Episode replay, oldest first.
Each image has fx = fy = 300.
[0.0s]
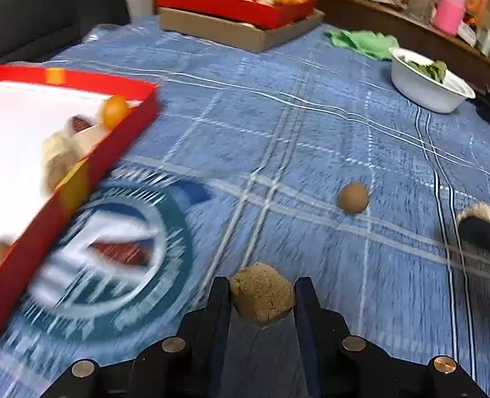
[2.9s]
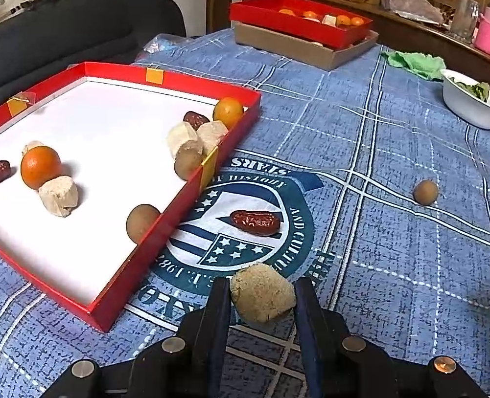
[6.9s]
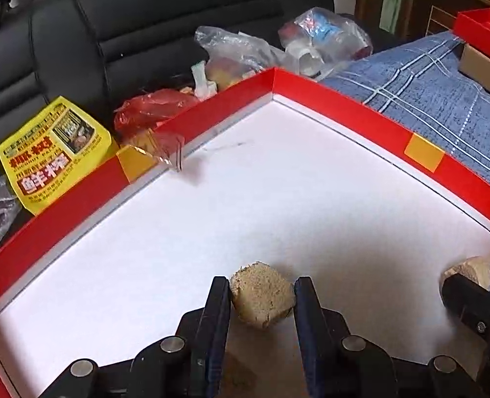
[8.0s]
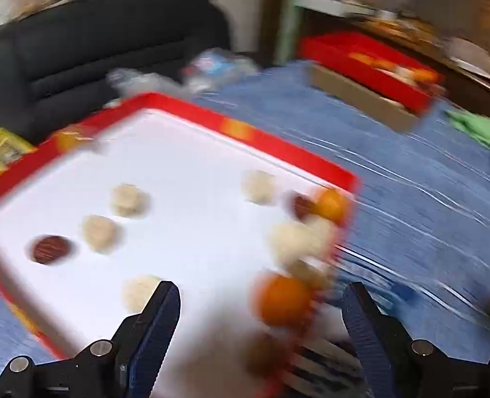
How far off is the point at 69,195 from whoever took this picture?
0.229 metres
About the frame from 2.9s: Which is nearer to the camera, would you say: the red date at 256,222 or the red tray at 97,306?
The red tray
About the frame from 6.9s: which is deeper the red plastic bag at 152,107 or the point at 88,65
The point at 88,65
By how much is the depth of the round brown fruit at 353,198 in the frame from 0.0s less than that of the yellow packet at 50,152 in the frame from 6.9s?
0.368 metres
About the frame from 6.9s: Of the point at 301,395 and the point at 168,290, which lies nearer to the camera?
The point at 301,395
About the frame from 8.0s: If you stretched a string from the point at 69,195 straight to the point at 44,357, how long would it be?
0.139 metres
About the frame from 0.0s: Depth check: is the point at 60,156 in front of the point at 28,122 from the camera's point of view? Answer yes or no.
Yes
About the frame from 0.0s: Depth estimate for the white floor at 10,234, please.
0.147 metres
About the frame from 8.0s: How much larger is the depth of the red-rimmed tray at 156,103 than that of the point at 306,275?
0.147 metres
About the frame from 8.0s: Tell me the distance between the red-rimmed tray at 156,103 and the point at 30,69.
0.781 metres
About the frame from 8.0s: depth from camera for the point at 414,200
0.302 metres
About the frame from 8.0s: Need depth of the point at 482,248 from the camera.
0.256 metres
